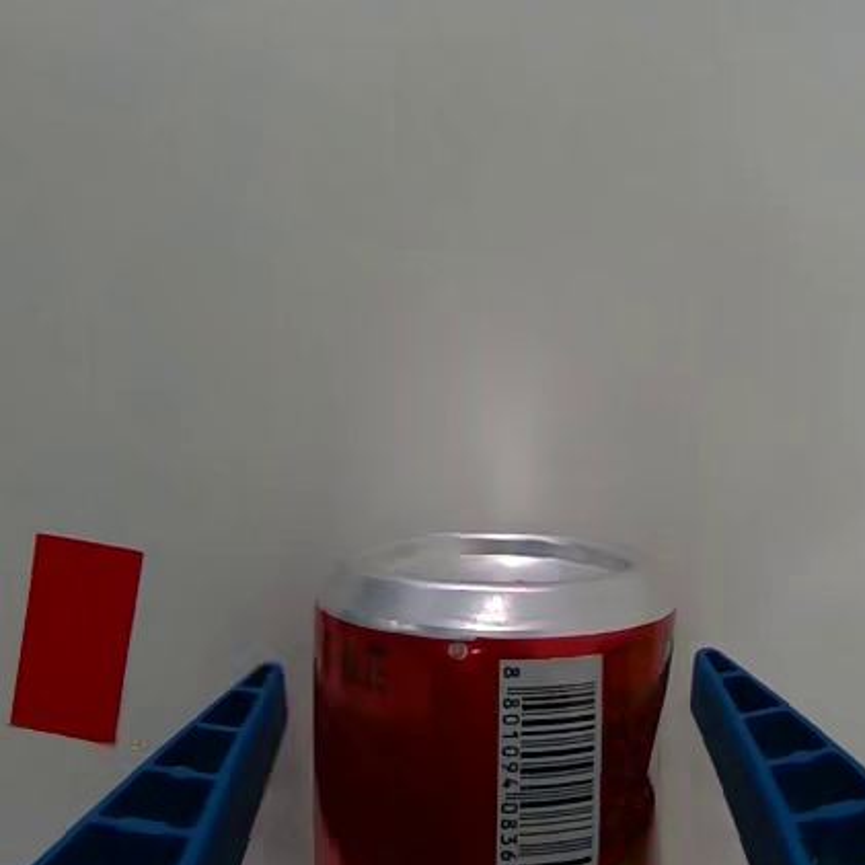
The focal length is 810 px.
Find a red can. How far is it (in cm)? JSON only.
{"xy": [496, 814], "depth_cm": 9.5}
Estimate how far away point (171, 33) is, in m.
0.141
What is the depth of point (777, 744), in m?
0.121
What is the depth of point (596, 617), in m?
0.099
